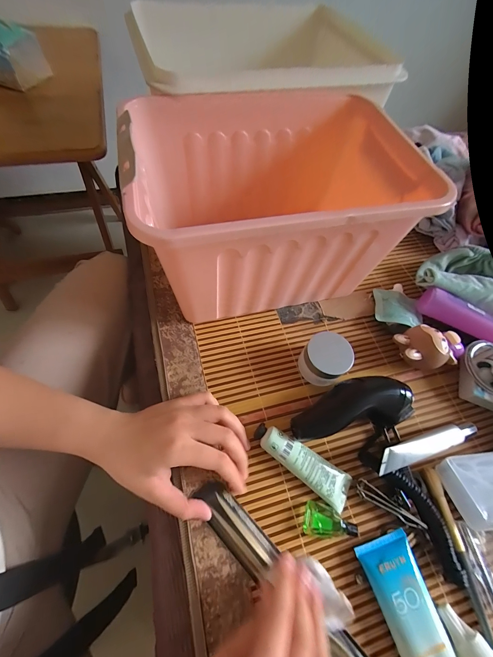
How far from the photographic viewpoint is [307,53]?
516 millimetres

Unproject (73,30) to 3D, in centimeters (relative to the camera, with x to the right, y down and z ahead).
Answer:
(-36.3, -62.6, 57.2)

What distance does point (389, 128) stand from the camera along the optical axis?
0.348 m

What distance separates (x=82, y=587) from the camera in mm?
433

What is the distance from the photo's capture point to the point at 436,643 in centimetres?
22.1

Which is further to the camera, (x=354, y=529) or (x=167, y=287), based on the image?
(x=167, y=287)

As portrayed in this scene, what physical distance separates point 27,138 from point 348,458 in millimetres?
780

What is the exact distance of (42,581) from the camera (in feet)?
1.035

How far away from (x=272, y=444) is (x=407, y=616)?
17.2cm

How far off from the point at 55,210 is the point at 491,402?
132.0 cm

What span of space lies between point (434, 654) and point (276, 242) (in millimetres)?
365

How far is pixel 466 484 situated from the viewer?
27.0cm

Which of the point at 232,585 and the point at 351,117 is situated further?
the point at 351,117

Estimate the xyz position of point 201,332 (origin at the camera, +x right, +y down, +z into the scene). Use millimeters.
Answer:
(-58, 5, 356)

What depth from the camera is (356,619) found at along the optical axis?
0.794 feet

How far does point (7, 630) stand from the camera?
272 mm

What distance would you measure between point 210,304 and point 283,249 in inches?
4.41

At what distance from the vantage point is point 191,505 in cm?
25.4

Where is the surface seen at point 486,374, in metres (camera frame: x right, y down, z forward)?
(0.291, 0.056, 0.330)

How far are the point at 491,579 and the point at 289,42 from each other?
0.770m
